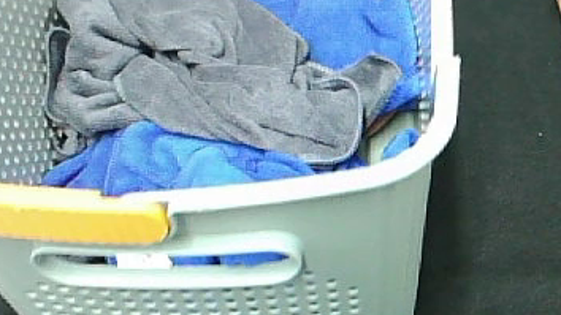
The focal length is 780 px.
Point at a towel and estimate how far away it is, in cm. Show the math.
Pixel: (189, 57)
Edges: (67, 47), (395, 87)
Apparent size = √((395 - 67)² + (87 - 47)²) = 330 px
Real size ≈ 21.6 cm
Distance = focal length × real size / apparent size = 780 × 21.6 / 330 = 51.1 cm
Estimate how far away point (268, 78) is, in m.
0.491
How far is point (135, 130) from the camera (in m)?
0.502
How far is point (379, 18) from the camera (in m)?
0.569
